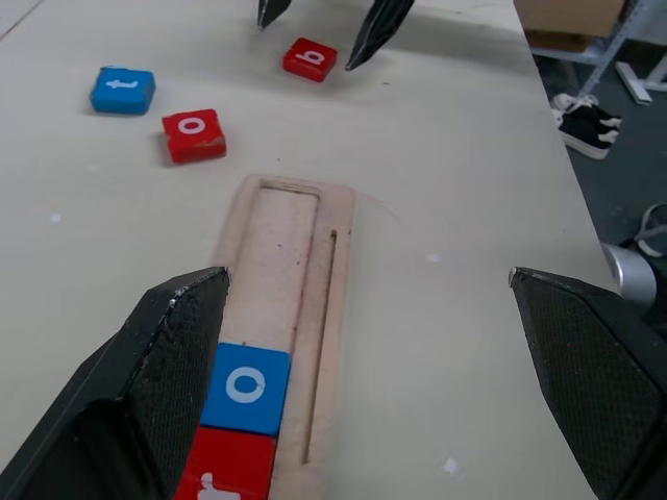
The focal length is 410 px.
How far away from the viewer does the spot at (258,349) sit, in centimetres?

The estimated depth of the spot at (258,349) from the camera is 16.0 cm.

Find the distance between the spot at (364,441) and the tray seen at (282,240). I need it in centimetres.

A string stretched from the spot at (364,441) to the tray seen at (282,240) would measure 9.6 cm.

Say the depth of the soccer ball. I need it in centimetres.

I'd need a view that shows the soccer ball, and this one doesn't.

